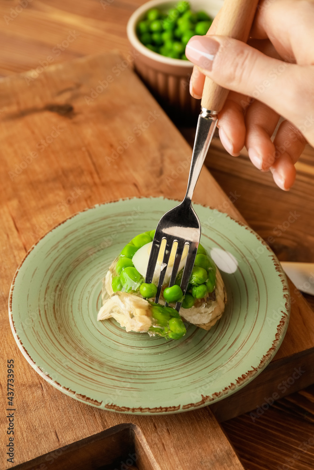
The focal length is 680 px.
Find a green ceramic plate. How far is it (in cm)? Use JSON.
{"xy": [140, 356], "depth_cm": 45.6}
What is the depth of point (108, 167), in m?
0.628
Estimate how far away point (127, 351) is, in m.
0.459
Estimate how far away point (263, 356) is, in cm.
43.6
